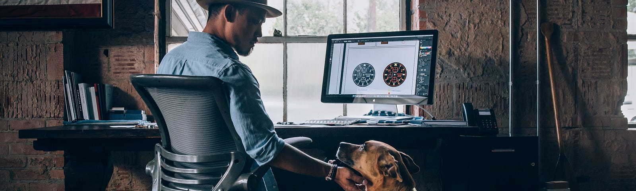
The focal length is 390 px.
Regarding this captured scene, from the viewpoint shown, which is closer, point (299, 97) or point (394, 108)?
point (394, 108)

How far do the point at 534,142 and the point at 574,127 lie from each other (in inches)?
34.2

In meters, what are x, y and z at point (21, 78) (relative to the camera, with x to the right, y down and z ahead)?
(-1.84, -0.10, 2.43)

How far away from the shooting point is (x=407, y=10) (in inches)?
108

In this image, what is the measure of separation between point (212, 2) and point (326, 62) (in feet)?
3.42

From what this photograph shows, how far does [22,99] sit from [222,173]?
206 centimetres

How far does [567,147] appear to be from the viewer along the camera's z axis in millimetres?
2570

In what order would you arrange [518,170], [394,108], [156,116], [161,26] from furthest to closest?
[161,26], [394,108], [518,170], [156,116]

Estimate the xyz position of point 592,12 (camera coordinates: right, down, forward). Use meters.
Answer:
(1.78, -0.54, 2.55)

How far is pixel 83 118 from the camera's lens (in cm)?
226

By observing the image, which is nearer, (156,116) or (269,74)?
(156,116)

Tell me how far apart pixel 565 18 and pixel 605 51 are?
334 millimetres

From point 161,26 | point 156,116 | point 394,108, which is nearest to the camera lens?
point 156,116

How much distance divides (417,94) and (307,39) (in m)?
0.94

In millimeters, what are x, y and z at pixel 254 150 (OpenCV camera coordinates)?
(-176, 152, 1088)

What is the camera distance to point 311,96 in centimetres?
279

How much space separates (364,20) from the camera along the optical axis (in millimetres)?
2758

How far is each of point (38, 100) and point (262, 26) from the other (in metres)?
1.48

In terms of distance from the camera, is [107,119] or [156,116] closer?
[156,116]

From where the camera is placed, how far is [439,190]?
2613 mm

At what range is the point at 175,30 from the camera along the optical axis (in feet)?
9.11

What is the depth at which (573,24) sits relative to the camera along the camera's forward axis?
2.54 m

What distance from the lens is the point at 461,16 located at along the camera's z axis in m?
2.58
